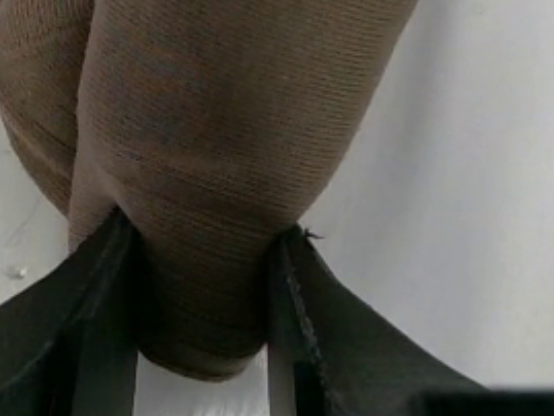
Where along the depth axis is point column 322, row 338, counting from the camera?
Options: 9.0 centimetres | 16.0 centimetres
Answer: 9.0 centimetres
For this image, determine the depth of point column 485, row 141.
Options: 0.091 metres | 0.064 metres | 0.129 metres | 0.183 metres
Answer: 0.183 metres
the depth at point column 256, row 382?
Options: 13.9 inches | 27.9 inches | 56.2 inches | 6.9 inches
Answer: 6.9 inches
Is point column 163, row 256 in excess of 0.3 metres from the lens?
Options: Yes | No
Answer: No
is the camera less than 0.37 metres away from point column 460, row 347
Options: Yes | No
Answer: Yes
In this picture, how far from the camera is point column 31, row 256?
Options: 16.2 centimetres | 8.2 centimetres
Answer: 16.2 centimetres
